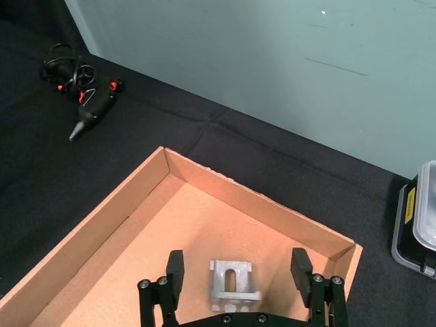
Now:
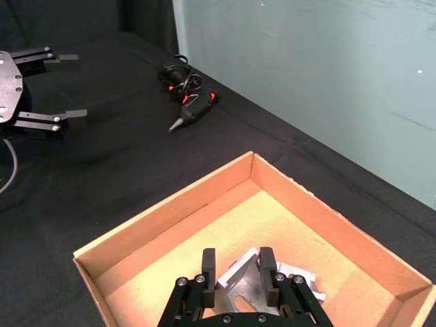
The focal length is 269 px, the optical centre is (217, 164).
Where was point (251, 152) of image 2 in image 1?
[161, 148]
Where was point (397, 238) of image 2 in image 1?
[324, 196]
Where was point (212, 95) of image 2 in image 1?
[113, 84]
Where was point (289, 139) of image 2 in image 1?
[206, 116]
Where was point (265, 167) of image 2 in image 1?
[180, 160]
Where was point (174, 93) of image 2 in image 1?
[66, 92]
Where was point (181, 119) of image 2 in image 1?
[81, 123]
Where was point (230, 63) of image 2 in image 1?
[138, 34]
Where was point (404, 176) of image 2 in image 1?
[330, 119]
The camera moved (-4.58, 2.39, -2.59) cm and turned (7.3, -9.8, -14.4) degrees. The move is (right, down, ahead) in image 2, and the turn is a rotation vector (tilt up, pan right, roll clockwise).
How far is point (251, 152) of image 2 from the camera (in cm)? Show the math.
Same point in image 1: (161, 148)
Lens distortion: small
With the camera's turn undone = (161, 148) rotated by (-7.3, 9.8, 14.4) degrees = (209, 175)
Disparity in x = 209 - 251 = -42 px
Pixels from centre = 209 - 217 = -8 px
Depth = (focal length × move right - pixels from centre × move ahead) / disparity = (269 × (-4.58) - (-8) × (-2.59)) / (-42) = (-1232.02 - 20.72) / (-42) = -1252.74 / (-42) = 29.8 cm
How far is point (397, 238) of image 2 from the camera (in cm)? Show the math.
Same point in image 1: (324, 196)
Lens distortion: small
With the camera's turn undone = (324, 196) rotated by (-7.3, 9.8, 14.4) degrees = (368, 271)
Disparity in y = 271 - 238 = 33 px
Pixels from centre = 271 - 164 = 107 px
Depth = (focal length × move down - pixels from centre × move ahead) / disparity = (269 × 2.39 - 107 × (-2.59)) / 33 = (642.91 - (-277.13)) / 33 = 920.04 / 33 = 27.9 cm
